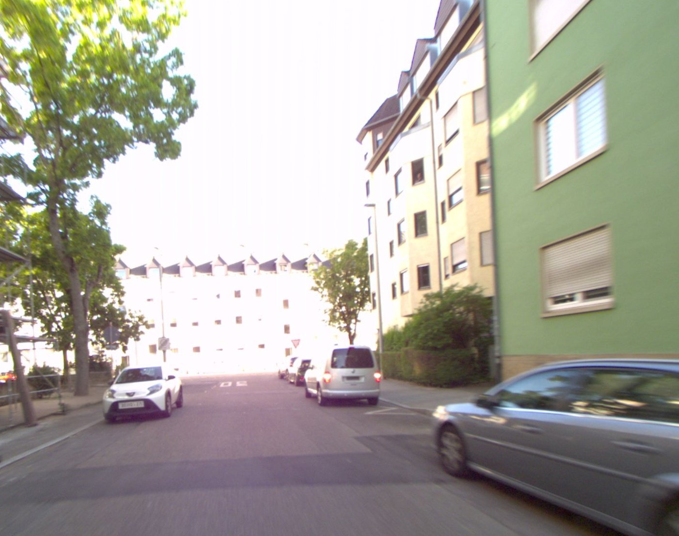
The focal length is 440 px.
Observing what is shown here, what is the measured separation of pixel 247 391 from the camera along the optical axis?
1887 centimetres

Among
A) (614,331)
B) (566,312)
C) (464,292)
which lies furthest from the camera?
(464,292)

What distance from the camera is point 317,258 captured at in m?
55.8

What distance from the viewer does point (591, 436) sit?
3820mm

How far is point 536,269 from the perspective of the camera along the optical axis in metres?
11.9

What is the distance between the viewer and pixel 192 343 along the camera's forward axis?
4836 centimetres

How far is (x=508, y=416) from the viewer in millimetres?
4805

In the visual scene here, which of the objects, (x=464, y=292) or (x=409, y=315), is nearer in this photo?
(x=464, y=292)

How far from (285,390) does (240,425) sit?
9.96 meters

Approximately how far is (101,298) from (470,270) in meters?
18.5

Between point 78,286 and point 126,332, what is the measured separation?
14.7 meters

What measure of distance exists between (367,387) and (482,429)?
7.93 m

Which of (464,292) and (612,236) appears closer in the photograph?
(612,236)

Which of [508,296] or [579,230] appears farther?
[508,296]

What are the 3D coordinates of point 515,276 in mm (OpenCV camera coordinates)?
(4217, 355, 12643)

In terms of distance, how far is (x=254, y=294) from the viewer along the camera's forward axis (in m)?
52.8

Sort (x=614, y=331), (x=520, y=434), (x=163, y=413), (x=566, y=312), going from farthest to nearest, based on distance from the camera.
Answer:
(x=566, y=312)
(x=163, y=413)
(x=614, y=331)
(x=520, y=434)

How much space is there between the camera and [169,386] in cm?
1166

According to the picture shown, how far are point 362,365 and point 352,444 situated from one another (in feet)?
18.7

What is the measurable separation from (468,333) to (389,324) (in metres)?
13.0

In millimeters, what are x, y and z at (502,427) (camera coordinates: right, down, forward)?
(1572, 1607, 4653)

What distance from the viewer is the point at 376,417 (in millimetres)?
11079

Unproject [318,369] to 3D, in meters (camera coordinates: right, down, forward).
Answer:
(-0.70, 3.05, 13.26)
